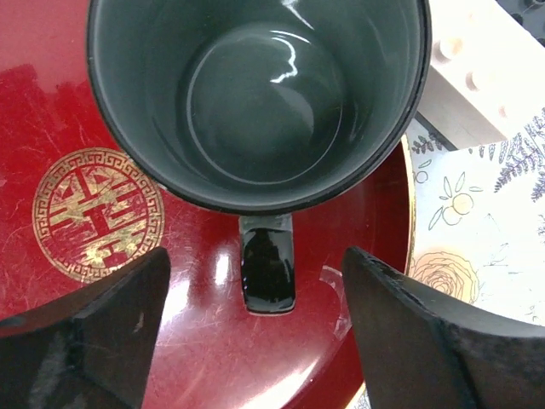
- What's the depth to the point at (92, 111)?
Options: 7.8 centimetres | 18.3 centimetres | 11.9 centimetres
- 18.3 centimetres
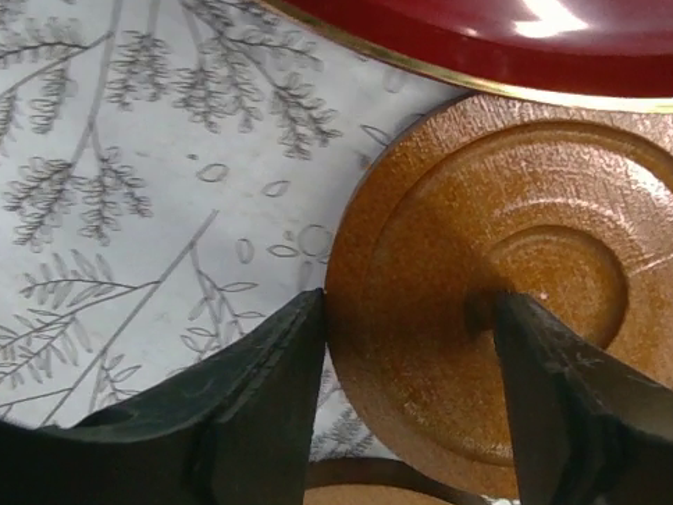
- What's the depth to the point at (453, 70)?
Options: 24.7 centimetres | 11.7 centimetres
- 11.7 centimetres
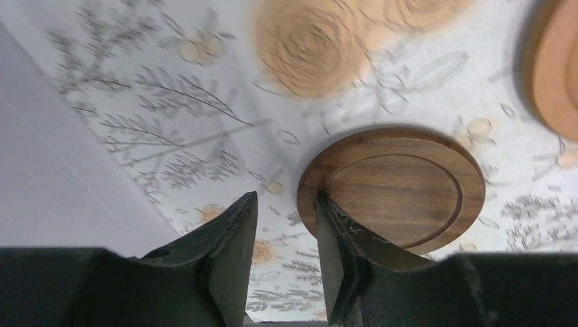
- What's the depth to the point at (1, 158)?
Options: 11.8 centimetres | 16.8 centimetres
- 16.8 centimetres
